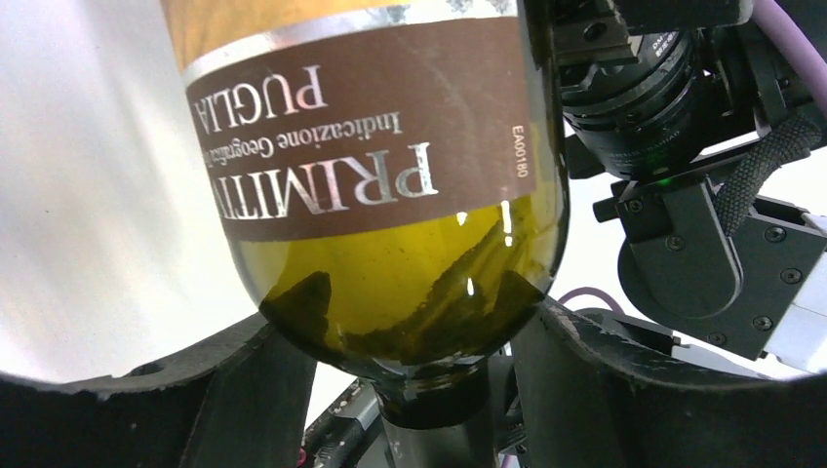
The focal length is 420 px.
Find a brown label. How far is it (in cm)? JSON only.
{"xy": [363, 126], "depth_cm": 6.3}
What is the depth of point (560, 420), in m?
0.094
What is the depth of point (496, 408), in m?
0.252
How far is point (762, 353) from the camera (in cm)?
18.1
